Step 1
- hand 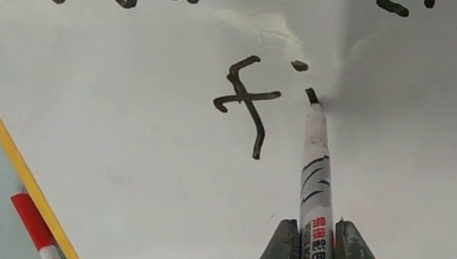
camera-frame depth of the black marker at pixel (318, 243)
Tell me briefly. Roughly 11.5 centimetres from the viewpoint.
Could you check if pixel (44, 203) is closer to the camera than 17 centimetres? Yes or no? No.
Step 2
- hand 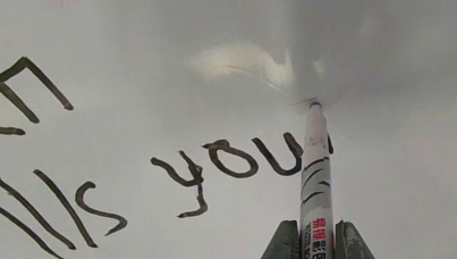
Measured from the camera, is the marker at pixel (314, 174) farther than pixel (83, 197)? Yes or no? No.
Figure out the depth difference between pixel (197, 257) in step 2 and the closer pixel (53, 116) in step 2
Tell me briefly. 3.8 centimetres, approximately.
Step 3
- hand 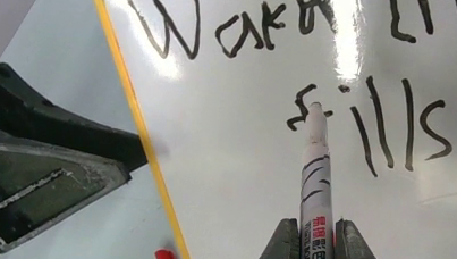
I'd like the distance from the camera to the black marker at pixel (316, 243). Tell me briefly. Depth: 11.4 centimetres.
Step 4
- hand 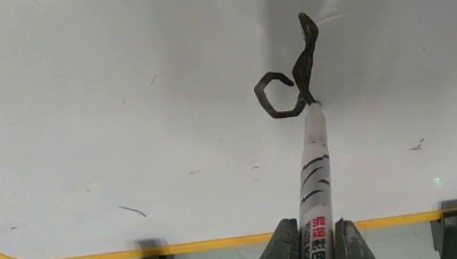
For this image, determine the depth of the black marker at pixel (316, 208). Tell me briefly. Estimated at 13.2 centimetres.
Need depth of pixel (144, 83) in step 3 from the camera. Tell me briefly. Roughly 30.1 centimetres from the viewpoint.
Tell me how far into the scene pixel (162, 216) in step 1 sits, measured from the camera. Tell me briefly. Depth: 24.6 centimetres.
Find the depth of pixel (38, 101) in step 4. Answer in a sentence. It's 20.2 centimetres away.
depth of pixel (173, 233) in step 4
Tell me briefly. Close to 24.5 centimetres.
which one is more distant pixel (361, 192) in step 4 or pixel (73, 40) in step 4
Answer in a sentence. Pixel (361, 192) in step 4 is further.
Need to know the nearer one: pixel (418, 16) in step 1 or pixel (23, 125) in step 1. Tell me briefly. Closer: pixel (418, 16) in step 1
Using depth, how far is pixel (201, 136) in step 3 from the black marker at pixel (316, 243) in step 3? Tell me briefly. Estimated: 18.9 centimetres.
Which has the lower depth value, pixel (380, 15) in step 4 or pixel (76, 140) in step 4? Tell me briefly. Should be pixel (380, 15) in step 4.
